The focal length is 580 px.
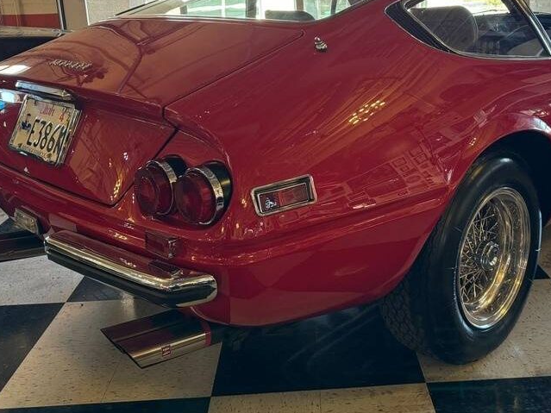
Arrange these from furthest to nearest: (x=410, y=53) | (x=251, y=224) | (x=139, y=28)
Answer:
(x=139, y=28), (x=410, y=53), (x=251, y=224)

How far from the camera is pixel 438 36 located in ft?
5.27

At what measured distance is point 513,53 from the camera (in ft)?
6.01

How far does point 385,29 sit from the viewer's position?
1.53m

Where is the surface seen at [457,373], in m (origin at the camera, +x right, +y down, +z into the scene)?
(0.54, 0.50, 1.72)

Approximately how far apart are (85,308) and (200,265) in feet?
3.85

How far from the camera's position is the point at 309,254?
1284 mm

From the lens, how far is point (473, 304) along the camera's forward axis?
5.89 feet

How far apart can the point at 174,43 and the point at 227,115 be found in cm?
47

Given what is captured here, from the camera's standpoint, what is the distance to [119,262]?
4.48 ft

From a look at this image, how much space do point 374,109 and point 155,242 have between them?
59 cm

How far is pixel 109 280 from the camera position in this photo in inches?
54.5

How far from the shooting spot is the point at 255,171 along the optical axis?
4.03 ft

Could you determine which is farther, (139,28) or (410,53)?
(139,28)

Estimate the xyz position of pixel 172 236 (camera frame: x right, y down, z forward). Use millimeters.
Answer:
(-220, 63, 1291)

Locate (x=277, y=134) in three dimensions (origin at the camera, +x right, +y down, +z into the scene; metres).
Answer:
(0.00, -0.16, 1.27)

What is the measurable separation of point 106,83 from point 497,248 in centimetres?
126

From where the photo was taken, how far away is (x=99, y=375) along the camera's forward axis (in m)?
1.87

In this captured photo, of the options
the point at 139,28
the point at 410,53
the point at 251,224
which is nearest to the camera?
the point at 251,224

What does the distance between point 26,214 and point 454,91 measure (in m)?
1.25

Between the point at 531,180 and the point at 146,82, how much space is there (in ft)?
4.04

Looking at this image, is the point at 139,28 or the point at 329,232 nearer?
the point at 329,232

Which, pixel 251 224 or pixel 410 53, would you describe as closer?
pixel 251 224
